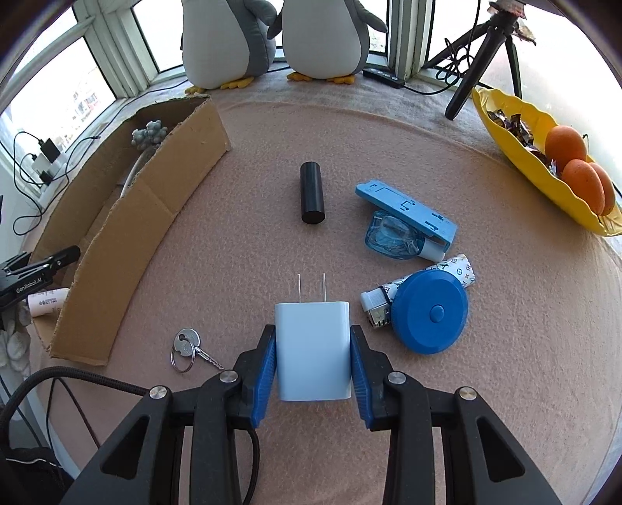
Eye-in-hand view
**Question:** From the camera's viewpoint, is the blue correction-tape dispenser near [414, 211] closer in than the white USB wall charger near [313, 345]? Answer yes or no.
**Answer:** No

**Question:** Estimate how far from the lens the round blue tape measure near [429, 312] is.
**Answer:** Approximately 12.2 cm

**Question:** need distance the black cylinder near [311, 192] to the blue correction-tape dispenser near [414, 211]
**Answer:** Approximately 7.4 cm

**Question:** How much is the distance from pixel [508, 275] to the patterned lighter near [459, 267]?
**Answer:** Approximately 5.7 cm

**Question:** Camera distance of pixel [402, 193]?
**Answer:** Approximately 17.2 cm

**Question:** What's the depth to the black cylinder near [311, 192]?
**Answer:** Approximately 16.7 cm

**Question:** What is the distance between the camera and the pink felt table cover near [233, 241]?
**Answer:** Approximately 17.4 cm

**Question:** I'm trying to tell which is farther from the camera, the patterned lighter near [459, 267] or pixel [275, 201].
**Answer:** Pixel [275, 201]

